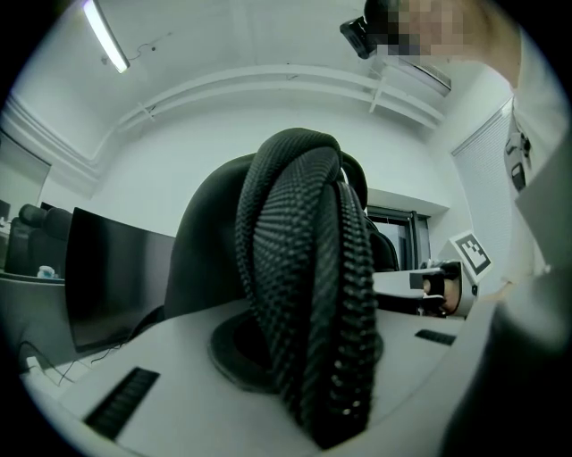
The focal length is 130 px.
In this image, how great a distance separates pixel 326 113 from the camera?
4.015 ft

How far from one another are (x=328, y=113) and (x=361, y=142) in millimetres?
528

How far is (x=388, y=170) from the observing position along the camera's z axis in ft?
3.428

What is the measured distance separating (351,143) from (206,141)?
58.46 inches

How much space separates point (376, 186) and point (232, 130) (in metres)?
1.490

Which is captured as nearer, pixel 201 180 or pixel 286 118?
pixel 201 180

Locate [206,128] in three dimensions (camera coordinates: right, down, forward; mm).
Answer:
(-946, -1157, 1208)

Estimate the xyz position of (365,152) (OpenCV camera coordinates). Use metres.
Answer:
(0.751, -0.727, 1.090)

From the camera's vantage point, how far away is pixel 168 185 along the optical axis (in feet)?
3.392

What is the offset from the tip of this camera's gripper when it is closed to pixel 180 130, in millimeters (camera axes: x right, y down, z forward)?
(-1394, -1306, 1122)

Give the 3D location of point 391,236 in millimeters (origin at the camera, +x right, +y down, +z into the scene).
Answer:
(1108, 100, 1226)

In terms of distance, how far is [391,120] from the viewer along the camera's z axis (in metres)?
1.262

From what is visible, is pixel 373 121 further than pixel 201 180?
Yes

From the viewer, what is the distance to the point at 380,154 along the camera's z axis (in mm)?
1089

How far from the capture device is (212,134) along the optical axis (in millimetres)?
1172

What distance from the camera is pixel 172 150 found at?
115.0 centimetres

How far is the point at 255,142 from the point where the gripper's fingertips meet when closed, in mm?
1354

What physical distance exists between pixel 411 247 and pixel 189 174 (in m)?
2.347

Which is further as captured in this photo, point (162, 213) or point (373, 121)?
point (373, 121)

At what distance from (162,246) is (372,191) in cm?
134.0

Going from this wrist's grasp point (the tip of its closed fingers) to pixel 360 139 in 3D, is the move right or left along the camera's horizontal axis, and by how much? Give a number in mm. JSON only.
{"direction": "right", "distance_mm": 733}

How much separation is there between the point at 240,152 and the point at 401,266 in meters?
2.009

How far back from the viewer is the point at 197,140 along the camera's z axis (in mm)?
1161

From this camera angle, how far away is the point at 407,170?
3.462 ft
